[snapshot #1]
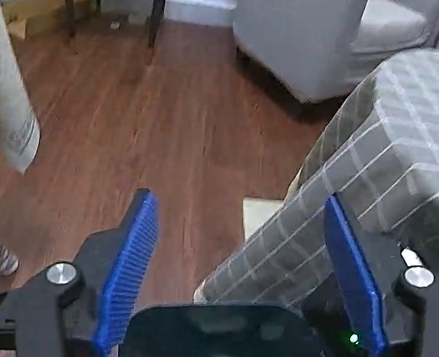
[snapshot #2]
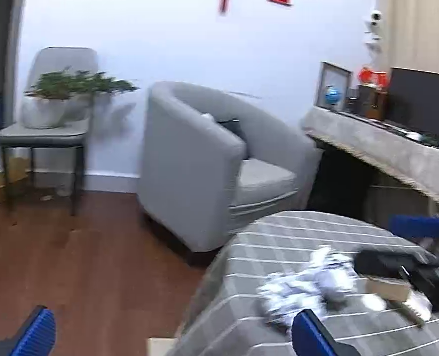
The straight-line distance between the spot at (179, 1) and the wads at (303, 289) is 1661 mm.
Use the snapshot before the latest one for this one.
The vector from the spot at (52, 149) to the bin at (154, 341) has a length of 683 mm.
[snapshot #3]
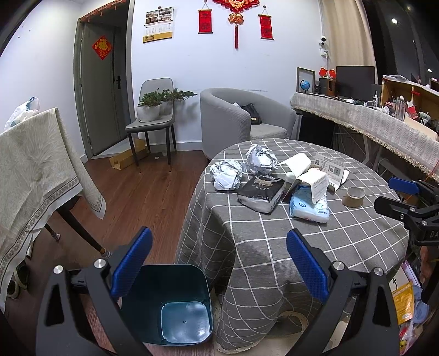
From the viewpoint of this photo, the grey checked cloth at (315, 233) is 190 mm away.
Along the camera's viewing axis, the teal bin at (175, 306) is 506 mm out.
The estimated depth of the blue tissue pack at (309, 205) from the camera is 213 mm.
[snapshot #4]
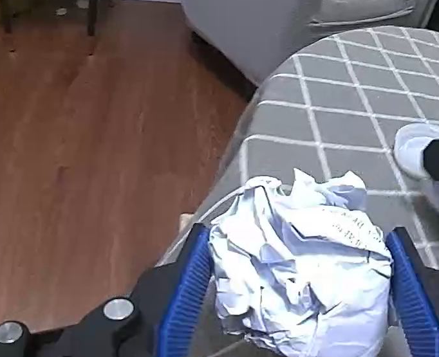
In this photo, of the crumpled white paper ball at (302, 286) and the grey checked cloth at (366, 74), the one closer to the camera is the crumpled white paper ball.
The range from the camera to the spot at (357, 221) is 108 mm.
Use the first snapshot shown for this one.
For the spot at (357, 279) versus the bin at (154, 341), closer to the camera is the spot at (357, 279).
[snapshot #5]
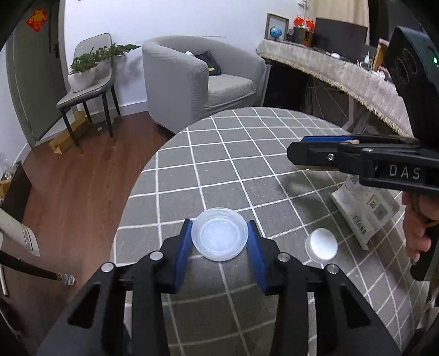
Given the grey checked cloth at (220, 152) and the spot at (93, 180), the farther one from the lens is the spot at (93, 180).
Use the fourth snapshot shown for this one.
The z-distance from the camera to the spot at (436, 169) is 152 mm.
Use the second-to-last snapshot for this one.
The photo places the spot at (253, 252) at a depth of 102 mm.
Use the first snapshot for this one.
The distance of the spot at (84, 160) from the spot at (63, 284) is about 962 mm.
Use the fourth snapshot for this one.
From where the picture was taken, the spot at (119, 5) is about 1483 mm away.
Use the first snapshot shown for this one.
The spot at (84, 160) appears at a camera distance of 985 mm.
